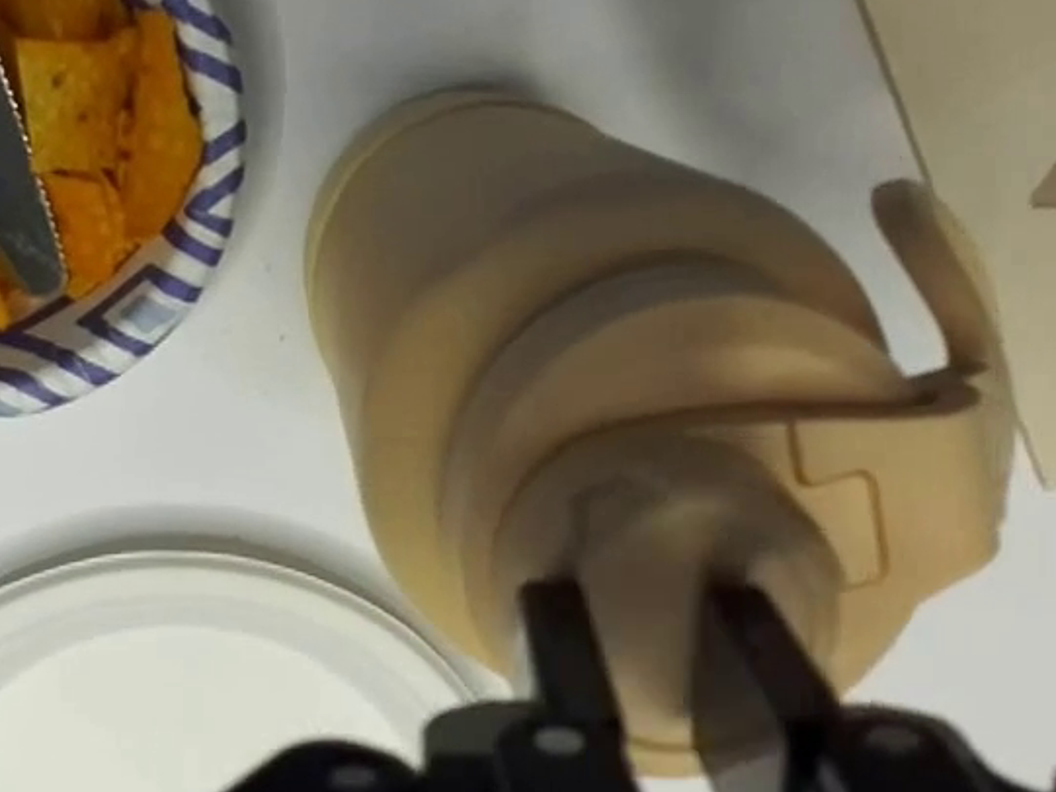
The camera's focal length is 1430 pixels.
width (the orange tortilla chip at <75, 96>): 2.7 centimeters.
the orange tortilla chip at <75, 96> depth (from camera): 35.8 centimeters.
